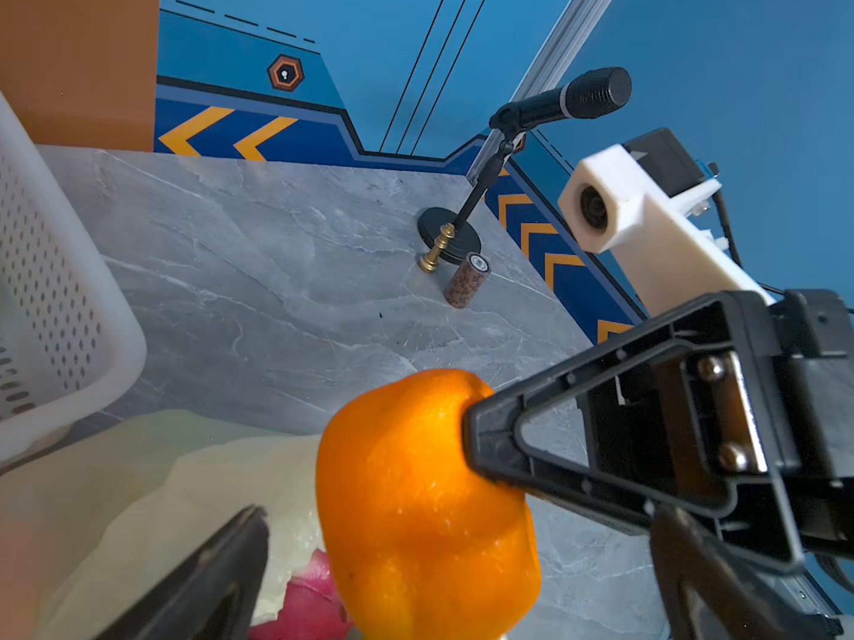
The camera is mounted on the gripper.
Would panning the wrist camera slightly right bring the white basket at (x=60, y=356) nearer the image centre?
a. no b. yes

a

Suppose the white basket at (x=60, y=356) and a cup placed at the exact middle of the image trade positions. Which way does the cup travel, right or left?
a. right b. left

b

